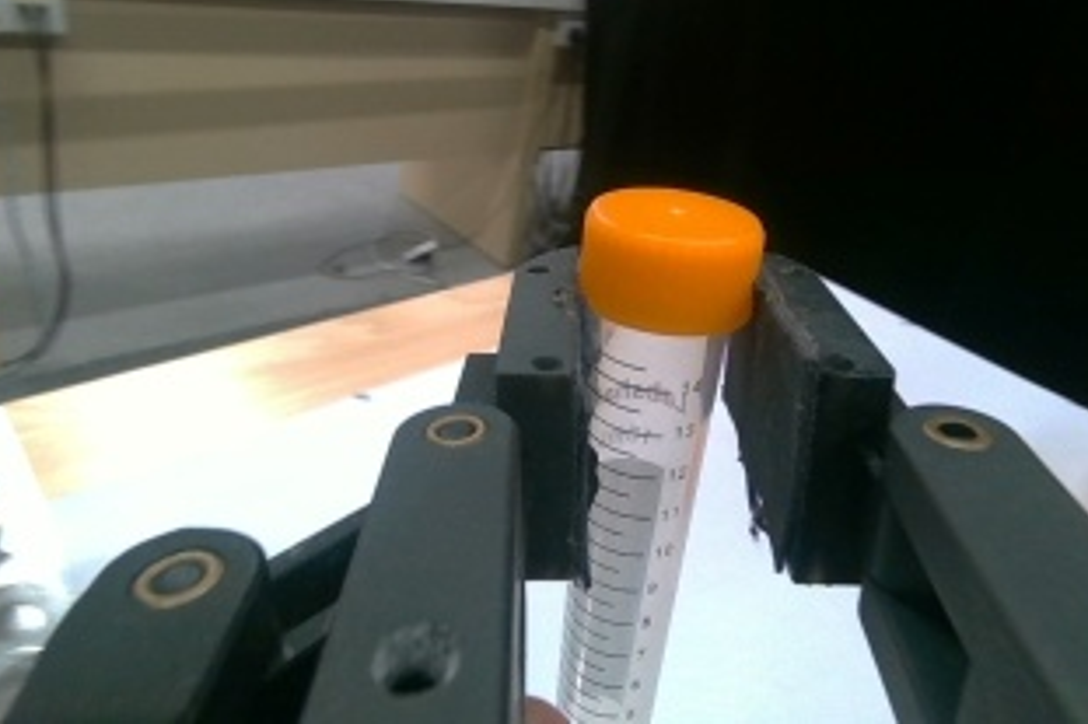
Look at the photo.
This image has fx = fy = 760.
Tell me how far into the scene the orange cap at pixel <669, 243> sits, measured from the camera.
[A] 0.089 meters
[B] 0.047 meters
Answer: [A]
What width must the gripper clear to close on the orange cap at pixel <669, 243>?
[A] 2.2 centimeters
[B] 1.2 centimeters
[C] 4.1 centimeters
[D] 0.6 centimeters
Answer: [A]
